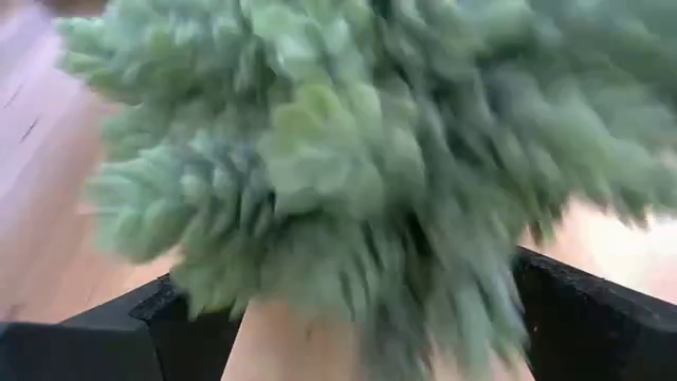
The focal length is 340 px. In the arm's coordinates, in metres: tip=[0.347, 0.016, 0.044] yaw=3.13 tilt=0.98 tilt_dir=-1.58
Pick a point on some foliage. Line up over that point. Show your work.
Foliage: pixel (349, 159)
Going straight down, the gripper lands at: (372, 253)
Gap right in the image ≈ -0.008 m
Gap up in the image ≈ -0.007 m, ignoring height (the point only appears above the landing spot because of the viewpoint)
Image right, in the arm's axes = (cos(yaw), sin(yaw)) = (cos(3.13), sin(3.13)) = (-1.000, 0.012)
Image up, in the arm's axes = (-sin(yaw), cos(yaw)) = (-0.012, -1.000)
Move = gap right × image right + gap up × image up = -0.008 × (-1.000, 0.012) + (-0.007) × (-0.012, -1.000) = (0.008, 0.007) m
New position = tip + move = (0.347, 0.016) + (0.008, 0.007) = (0.355, 0.023) m
Length of the move = √(0.008² + 0.007²) = 0.011 m
Lined up already (within 0.02 m)? 0.011 < 0.02, so yes
